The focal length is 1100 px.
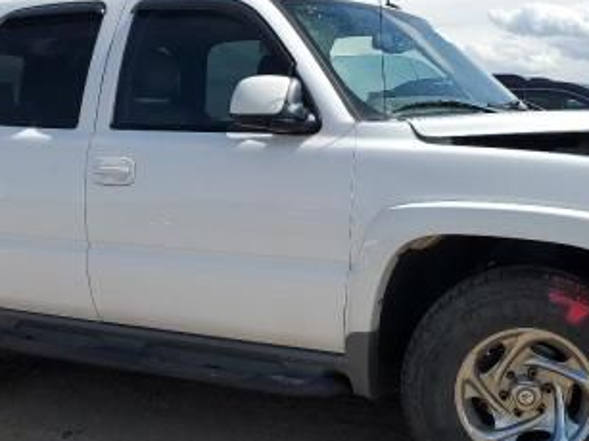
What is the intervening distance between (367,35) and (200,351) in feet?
5.20

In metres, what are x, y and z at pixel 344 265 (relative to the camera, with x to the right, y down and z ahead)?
(0.20, 0.18, 4.32)

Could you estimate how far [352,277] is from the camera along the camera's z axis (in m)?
4.29

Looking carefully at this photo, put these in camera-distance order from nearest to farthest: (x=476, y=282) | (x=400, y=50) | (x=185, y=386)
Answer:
(x=476, y=282) < (x=400, y=50) < (x=185, y=386)

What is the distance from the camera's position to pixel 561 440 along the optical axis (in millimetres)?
3977

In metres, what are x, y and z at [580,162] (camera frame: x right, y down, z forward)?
(1.01, -0.21, 3.87)

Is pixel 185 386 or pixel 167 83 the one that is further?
pixel 185 386

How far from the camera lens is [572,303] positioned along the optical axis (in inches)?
153

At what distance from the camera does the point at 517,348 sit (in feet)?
13.2

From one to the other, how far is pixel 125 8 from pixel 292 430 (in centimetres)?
214

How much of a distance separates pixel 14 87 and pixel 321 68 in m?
1.78

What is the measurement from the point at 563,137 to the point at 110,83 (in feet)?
7.01

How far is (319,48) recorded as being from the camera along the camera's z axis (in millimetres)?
4624

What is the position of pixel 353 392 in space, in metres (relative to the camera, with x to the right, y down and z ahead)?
(0.24, 0.70, 4.44)

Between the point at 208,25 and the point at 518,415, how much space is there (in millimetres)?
2191

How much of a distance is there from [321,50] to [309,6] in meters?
0.37

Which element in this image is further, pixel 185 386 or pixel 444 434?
pixel 185 386

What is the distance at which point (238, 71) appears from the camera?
190 inches

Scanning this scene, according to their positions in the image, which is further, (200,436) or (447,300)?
(200,436)

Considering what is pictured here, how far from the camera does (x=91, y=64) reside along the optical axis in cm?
520

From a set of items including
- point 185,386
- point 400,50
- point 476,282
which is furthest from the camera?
point 185,386

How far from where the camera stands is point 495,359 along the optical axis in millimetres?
4108

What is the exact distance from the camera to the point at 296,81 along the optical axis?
14.5 ft
